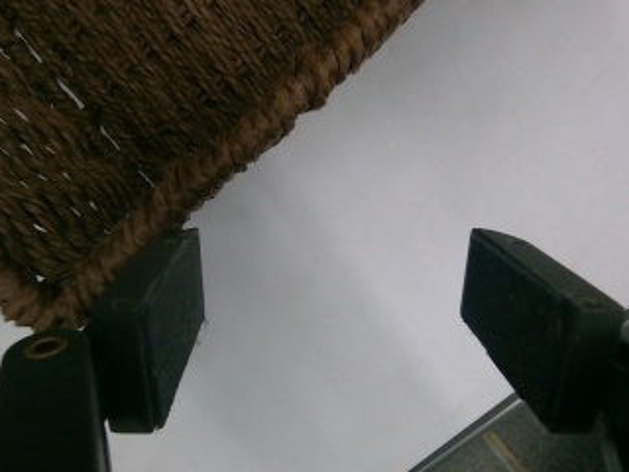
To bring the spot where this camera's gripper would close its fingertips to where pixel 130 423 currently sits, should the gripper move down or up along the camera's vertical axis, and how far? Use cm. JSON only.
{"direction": "down", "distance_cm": 2.5}

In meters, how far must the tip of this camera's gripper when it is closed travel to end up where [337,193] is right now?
0.107

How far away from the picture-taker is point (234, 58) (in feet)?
0.639

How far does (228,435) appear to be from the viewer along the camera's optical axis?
24.3cm

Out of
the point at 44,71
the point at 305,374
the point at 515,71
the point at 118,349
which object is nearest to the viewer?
the point at 118,349

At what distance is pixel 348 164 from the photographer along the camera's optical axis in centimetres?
21.2

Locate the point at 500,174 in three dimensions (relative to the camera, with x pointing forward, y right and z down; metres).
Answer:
(0.221, 0.095, -0.032)

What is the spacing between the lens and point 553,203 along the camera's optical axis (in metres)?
0.228

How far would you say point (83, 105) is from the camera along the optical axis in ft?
0.626

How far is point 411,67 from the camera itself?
204mm

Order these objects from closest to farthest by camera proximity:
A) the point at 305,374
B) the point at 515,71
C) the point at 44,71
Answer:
the point at 44,71 < the point at 515,71 < the point at 305,374

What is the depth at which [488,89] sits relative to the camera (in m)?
0.210

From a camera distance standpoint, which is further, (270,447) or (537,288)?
(270,447)

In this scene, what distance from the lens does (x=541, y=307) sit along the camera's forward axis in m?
0.076

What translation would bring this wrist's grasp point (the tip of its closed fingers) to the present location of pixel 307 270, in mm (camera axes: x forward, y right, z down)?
(111, -9, 12)

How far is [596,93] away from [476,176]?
71mm

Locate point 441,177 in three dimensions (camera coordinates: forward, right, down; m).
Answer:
(0.219, 0.064, -0.029)

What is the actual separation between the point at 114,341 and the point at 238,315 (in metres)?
0.161

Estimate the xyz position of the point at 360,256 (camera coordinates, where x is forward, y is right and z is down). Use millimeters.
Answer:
(225, 24, 11)

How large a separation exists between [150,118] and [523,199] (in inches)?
7.51

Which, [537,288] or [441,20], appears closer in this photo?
[537,288]

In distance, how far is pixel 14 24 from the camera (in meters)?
0.181

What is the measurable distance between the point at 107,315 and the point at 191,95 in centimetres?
15.2

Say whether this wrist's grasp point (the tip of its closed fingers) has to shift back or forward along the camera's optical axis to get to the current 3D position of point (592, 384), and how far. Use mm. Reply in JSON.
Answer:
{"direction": "back", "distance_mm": 41}

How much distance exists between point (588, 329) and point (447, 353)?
0.605 ft

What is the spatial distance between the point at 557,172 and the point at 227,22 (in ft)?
0.589
